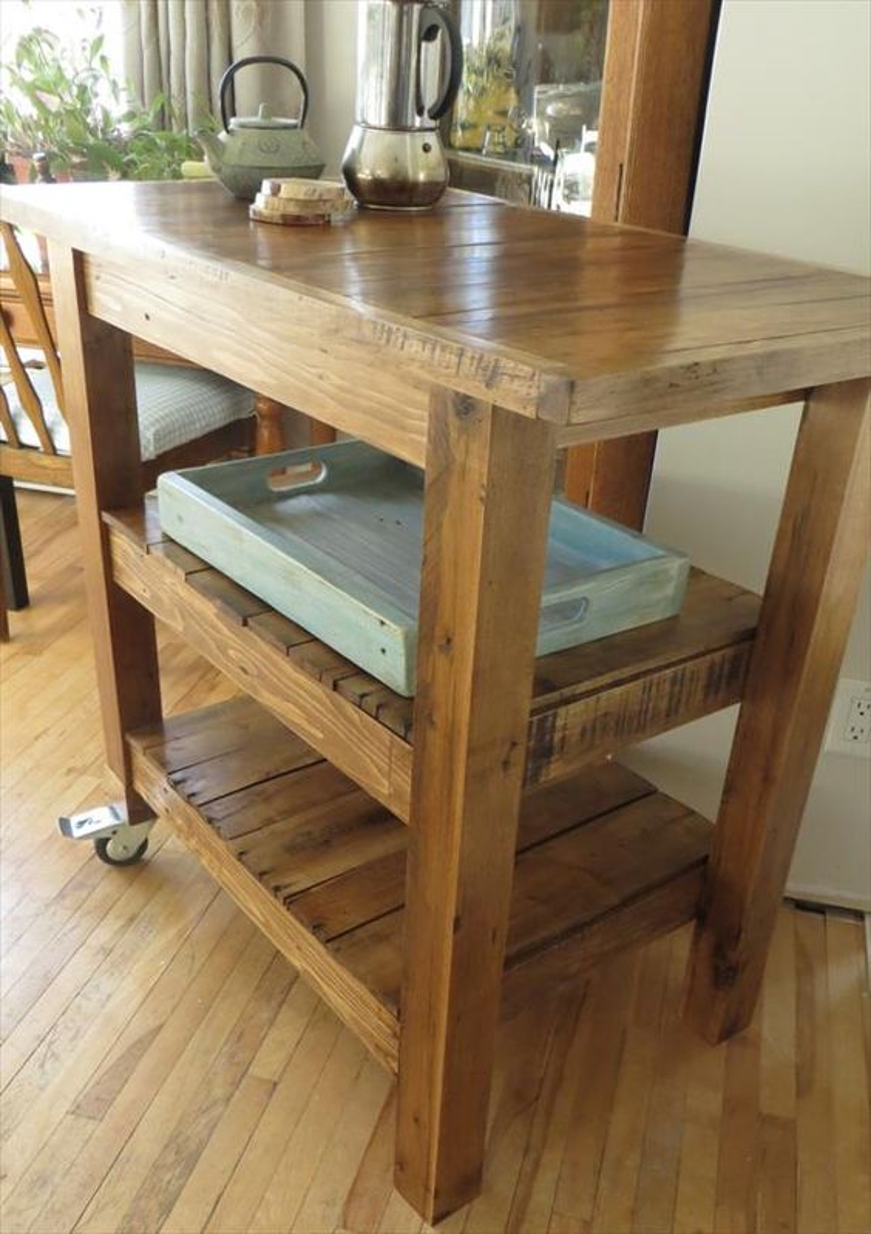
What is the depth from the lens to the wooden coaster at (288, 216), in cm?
118.2
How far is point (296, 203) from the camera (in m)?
1.177
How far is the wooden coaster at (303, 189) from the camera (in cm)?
118.3
